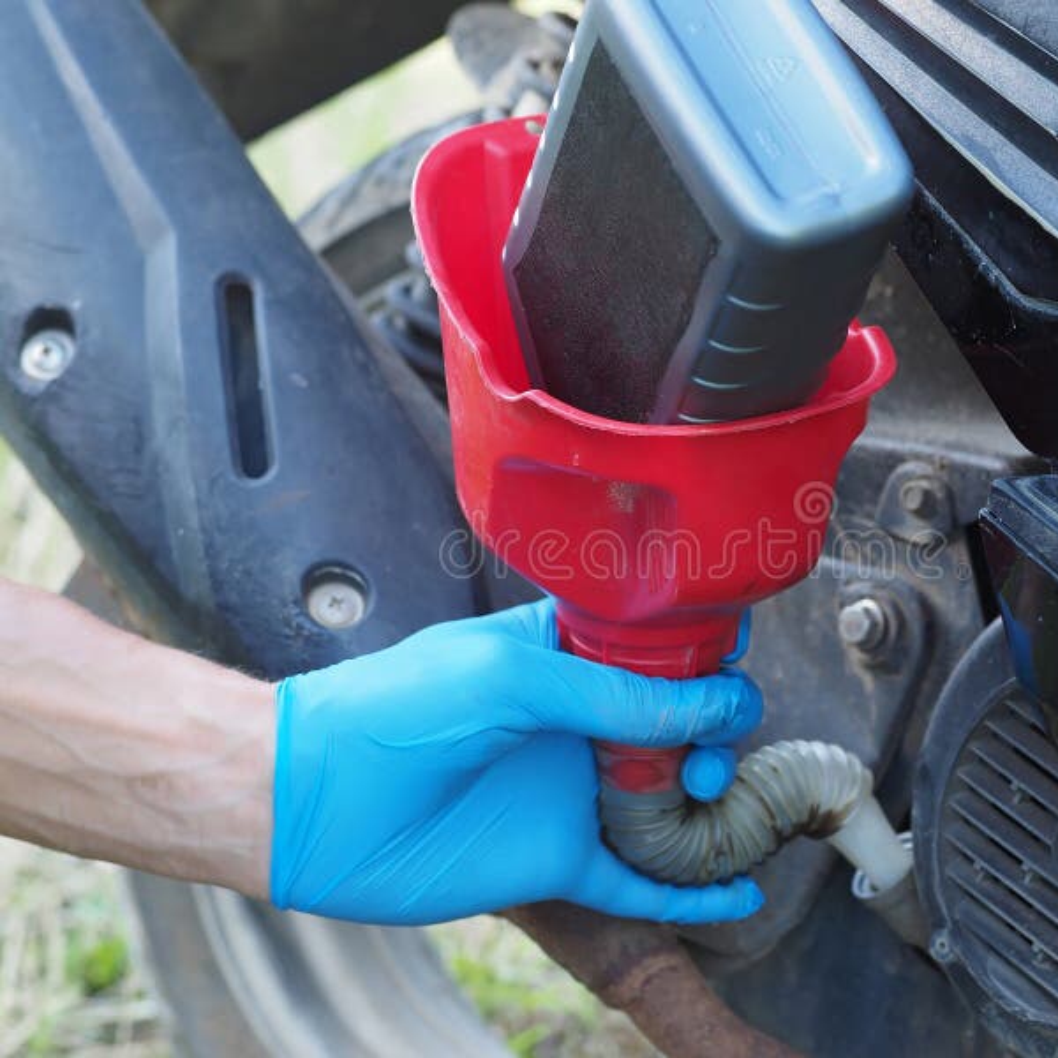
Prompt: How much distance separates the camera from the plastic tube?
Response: 33 inches.

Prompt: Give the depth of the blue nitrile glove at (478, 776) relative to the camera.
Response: 34 inches.

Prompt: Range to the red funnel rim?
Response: 31 inches.

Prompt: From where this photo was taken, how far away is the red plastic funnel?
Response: 28 inches.

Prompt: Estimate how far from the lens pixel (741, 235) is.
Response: 26 inches.

